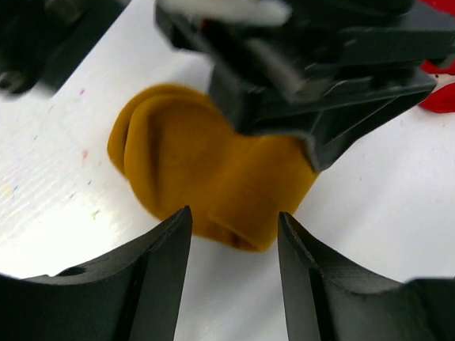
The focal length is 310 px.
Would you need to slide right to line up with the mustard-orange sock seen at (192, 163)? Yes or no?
no
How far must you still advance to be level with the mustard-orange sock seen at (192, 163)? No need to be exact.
Around 6 cm to go.
